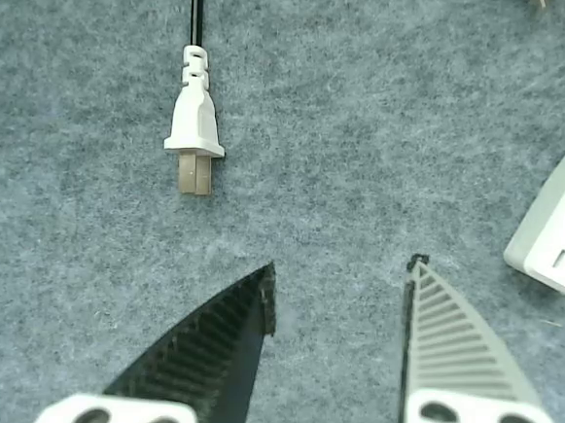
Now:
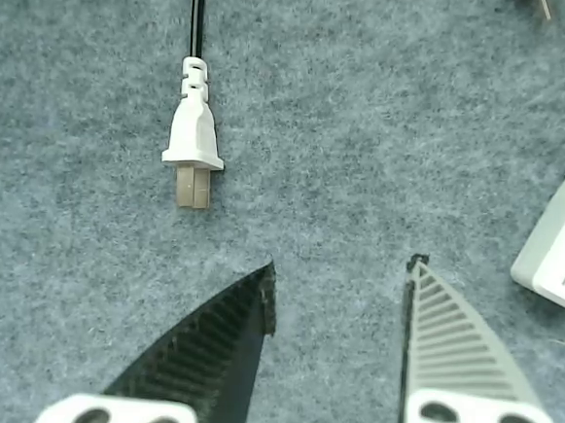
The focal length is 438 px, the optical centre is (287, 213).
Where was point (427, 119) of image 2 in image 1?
[423, 106]
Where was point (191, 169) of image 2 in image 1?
[193, 156]
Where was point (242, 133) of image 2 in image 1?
[242, 121]
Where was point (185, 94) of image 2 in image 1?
[186, 82]
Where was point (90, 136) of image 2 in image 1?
[93, 124]
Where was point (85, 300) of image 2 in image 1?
[90, 285]
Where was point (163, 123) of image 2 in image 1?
[165, 111]
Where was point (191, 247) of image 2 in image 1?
[193, 232]
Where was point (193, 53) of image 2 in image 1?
[193, 42]
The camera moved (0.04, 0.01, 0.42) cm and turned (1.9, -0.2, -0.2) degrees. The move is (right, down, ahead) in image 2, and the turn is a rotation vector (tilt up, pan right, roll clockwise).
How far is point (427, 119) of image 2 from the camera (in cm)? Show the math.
Match in image 1: (423, 106)
Lens distortion: small
Corrected for the turn = (423, 106) rotated by (-1.9, 0.2, 0.2) degrees = (424, 122)
Parallax in x = 424 - 427 = -3 px, too small to triangulate
Estimated depth ~ 15.6 cm
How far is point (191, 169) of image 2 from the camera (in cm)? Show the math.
Match in image 1: (193, 156)
Lens distortion: small
Corrected for the turn = (193, 156) rotated by (-1.9, 0.2, 0.2) degrees = (195, 170)
Parallax in x = 195 - 191 = 4 px, too small to triangulate
Estimated depth ~ 14.8 cm
